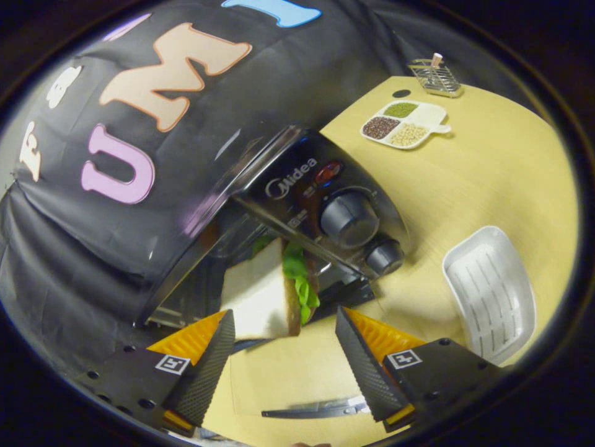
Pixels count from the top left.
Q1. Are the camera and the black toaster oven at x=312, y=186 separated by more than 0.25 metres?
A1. no

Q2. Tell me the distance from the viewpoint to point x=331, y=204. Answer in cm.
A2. 12.2 centimetres

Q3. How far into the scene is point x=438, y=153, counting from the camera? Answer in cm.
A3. 23.5 centimetres

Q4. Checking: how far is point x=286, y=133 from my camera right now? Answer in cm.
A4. 10.3 centimetres

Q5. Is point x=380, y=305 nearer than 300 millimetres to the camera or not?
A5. yes

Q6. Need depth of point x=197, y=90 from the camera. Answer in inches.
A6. 15.0 inches

